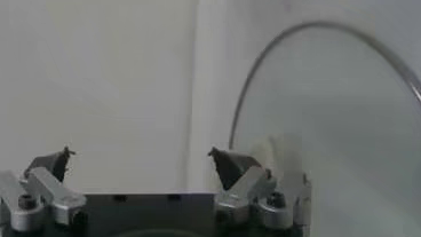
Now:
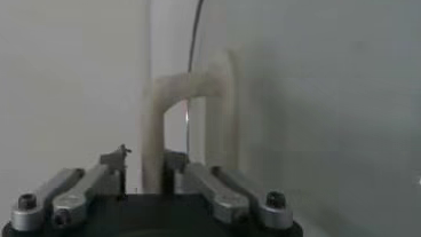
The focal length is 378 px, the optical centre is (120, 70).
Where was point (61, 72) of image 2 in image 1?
[112, 122]
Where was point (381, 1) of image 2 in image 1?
[368, 126]
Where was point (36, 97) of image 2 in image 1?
[89, 142]
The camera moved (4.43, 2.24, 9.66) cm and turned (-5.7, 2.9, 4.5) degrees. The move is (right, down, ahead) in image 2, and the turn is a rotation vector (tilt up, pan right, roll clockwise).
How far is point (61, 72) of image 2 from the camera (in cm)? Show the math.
Same point in image 1: (112, 122)
Lens distortion: small
Corrected for the turn = (112, 122) rotated by (5.7, -2.9, -4.5) degrees = (96, 85)
Disparity in x = 96 - 61 = 35 px
Pixels from centre = 96 - 120 = -24 px
Depth = (focal length · move right - pixels from centre · move ahead) / disparity = (378 · 4.43 - (-24) · 9.66) / 35 = (1674.54 - (-231.84)) / 35 = 1906.38 / 35 = 54.5 cm
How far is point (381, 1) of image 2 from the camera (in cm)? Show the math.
Same point in image 1: (368, 126)
Lens distortion: small
Corrected for the turn = (368, 126) rotated by (5.7, -2.9, -4.5) degrees = (342, 69)
Disparity in y = 69 - 1 = 68 px
Pixels from centre = 69 - 70 = -1 px
Depth = (focal length · move down - pixels from centre · move ahead) / disparity = (378 · 2.24 - (-1) · 9.66) / 68 = (846.72 - (-9.66)) / 68 = 856.38 / 68 = 12.6 cm
